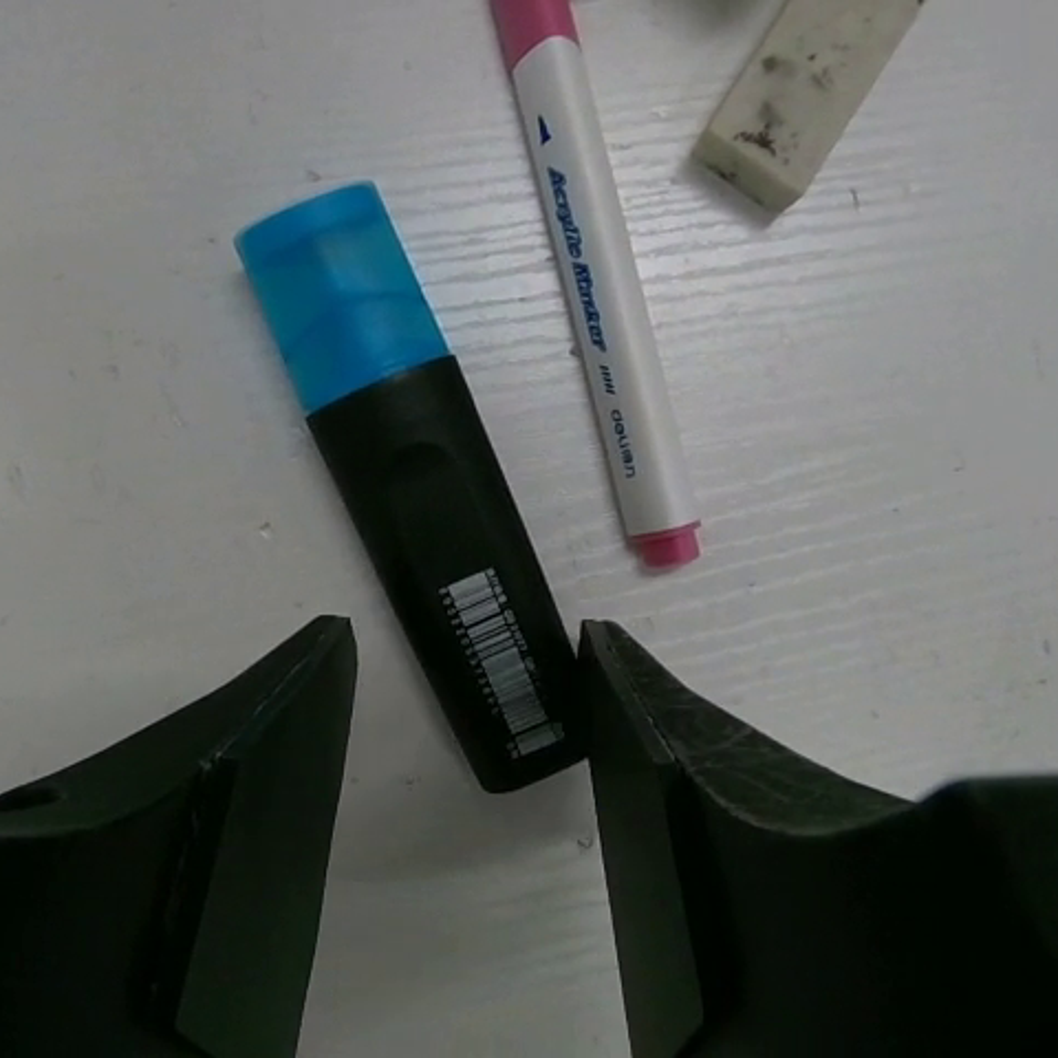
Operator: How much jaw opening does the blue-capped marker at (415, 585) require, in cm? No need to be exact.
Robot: 3 cm
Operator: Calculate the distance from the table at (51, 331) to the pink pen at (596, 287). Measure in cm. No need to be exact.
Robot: 10 cm
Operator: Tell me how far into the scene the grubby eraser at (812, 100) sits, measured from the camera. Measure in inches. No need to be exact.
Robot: 6 in
